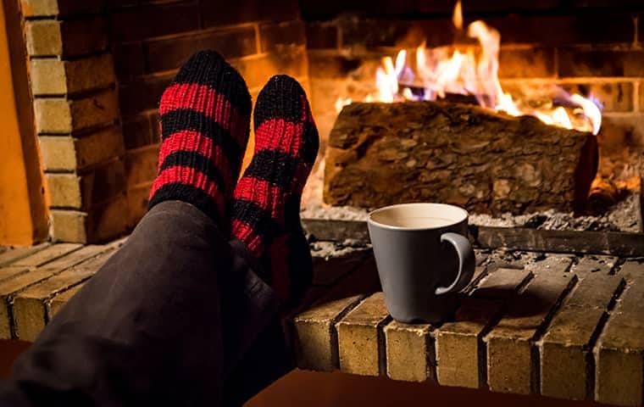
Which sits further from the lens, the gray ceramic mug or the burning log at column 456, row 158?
The burning log
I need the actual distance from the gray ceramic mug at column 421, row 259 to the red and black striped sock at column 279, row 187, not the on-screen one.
About 0.22 m
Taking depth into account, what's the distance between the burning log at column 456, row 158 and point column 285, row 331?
About 0.37 m
